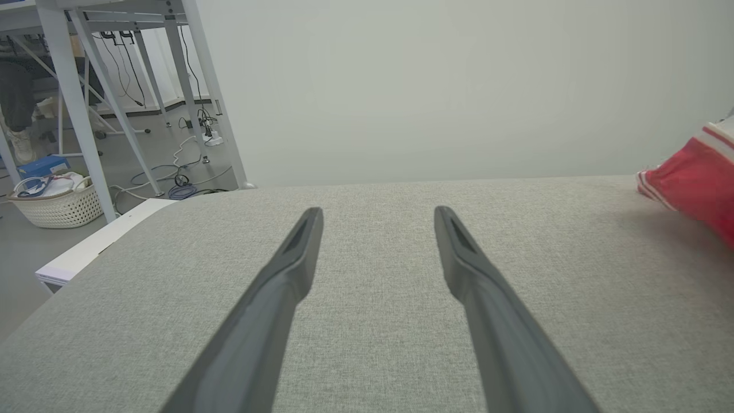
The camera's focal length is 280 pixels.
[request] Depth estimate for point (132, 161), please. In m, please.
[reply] Approximately 1.616m.
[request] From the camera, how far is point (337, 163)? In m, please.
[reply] Approximately 0.693m.
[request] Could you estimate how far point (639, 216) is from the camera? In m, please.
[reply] Approximately 0.324m.
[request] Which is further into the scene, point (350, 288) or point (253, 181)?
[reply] Point (253, 181).
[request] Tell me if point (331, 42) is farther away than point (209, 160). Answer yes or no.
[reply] No.
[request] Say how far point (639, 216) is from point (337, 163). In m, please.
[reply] Approximately 0.554m.
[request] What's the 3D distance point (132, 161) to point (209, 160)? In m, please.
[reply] Approximately 0.501m.
